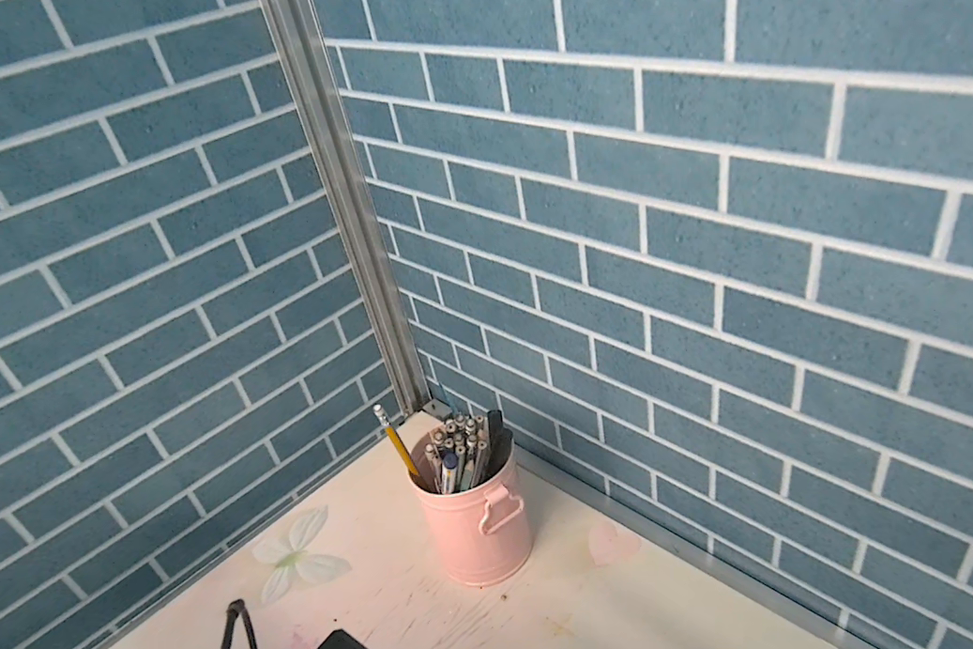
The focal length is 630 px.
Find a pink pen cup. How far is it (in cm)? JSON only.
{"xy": [477, 523], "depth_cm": 53.7}
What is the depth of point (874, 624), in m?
0.498
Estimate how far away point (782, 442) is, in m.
0.467
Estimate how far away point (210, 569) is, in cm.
67.5
